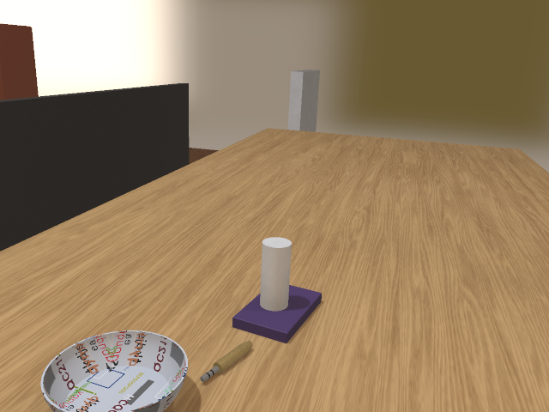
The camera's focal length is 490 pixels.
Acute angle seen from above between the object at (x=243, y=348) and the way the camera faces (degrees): 33
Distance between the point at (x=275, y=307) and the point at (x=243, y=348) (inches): 2
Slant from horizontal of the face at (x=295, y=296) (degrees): 0
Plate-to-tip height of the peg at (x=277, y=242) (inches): 2
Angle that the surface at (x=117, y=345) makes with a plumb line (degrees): 24
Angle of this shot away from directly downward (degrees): 73
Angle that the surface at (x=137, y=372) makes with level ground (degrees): 0
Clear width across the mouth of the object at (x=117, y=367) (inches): 3
